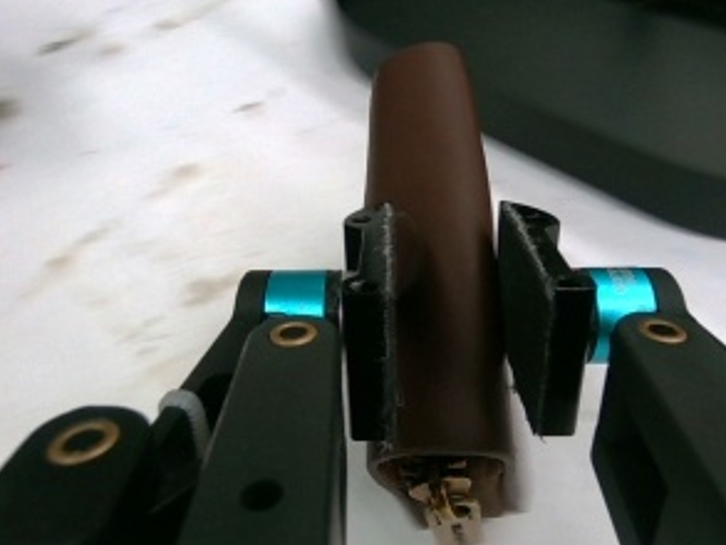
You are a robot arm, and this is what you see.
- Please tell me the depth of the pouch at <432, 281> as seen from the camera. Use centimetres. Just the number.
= 11.2
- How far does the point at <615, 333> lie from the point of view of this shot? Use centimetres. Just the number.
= 7.5
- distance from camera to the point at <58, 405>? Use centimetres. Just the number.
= 20.0
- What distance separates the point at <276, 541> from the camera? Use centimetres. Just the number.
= 4.7
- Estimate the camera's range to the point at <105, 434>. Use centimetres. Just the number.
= 6.1
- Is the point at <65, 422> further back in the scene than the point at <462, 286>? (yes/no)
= no
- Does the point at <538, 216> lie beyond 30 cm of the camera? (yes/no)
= no
